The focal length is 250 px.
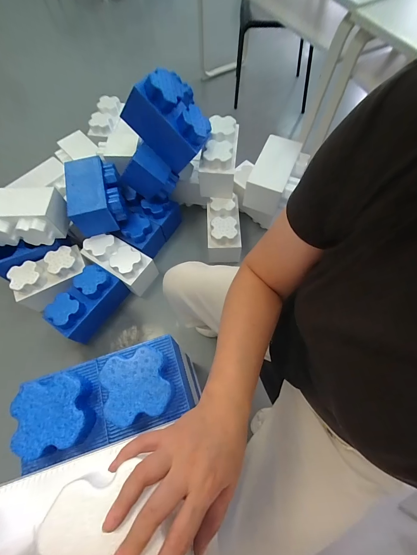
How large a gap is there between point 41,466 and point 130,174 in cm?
94.5

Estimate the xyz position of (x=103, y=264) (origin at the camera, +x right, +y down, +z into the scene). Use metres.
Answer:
(-0.459, -0.057, 1.101)

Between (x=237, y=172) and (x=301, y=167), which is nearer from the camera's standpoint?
(x=301, y=167)

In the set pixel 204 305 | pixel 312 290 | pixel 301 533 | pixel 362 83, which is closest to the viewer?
pixel 312 290

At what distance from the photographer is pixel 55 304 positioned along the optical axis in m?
0.969

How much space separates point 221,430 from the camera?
0.260 m

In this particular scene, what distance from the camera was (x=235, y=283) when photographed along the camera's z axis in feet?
1.279

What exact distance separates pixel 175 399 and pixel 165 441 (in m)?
0.227

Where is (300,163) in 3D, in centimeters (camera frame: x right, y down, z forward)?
(37.7, -46.7, 103.3)

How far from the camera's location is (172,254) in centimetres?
130.3

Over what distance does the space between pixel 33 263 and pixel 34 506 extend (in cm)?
99.0

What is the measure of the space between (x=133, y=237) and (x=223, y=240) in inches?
15.62

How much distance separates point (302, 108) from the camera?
1672 mm

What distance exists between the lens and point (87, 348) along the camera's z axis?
1063mm

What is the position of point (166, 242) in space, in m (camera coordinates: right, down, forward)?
(-0.212, -0.177, 1.269)

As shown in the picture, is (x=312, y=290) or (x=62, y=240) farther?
(x=62, y=240)

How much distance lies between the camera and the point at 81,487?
0.233 metres

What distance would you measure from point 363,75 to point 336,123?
16.2 cm

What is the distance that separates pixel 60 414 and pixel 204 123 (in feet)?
3.243

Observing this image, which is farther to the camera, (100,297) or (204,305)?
(100,297)

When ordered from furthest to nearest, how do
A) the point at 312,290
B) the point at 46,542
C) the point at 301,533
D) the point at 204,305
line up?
the point at 204,305 > the point at 301,533 > the point at 312,290 > the point at 46,542

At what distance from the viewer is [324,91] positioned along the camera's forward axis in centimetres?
98.1

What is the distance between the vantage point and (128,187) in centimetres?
110.2
